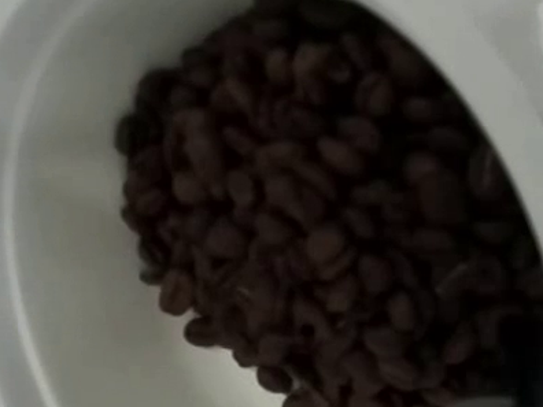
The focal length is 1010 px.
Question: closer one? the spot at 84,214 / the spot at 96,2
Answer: The spot at 96,2.

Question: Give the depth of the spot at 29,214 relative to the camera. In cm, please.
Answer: Approximately 22.5 cm.

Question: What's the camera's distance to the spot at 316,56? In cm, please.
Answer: Approximately 18.9 cm.

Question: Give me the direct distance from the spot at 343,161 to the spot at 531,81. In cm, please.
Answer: Approximately 4.8 cm.

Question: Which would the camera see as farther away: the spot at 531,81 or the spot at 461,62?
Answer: The spot at 531,81.

